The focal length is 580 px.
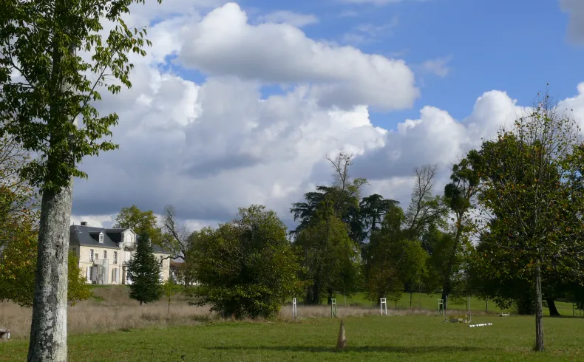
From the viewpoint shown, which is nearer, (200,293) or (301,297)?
(200,293)

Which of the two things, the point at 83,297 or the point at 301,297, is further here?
the point at 301,297

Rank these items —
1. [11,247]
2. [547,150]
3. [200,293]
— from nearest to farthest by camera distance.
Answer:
[547,150] < [11,247] < [200,293]

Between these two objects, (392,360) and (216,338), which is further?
(216,338)

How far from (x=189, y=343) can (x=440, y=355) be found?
879 cm

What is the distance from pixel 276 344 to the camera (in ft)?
69.3

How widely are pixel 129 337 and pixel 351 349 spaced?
31.0 feet

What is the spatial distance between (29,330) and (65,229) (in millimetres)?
17418

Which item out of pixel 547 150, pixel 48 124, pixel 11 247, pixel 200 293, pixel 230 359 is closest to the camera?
pixel 48 124

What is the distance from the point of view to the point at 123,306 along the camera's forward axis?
49469 mm

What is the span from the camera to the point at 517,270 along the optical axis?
19125 millimetres

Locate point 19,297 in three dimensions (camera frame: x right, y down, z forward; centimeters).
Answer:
(-1690, 722, 3612)

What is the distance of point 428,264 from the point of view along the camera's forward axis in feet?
197

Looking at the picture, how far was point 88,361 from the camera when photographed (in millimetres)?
15773

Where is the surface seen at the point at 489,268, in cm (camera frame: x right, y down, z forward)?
(671, 297, 1977)

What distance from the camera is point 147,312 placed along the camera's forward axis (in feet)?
118

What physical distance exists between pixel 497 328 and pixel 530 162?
48.0 ft

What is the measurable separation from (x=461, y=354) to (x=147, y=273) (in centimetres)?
4460

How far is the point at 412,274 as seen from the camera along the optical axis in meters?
60.1

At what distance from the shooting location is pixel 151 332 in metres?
26.2

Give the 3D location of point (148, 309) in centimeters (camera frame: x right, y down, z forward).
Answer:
(-1008, 904, 4103)

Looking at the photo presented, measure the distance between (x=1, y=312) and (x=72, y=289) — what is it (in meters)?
5.12

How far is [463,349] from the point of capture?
2003 cm
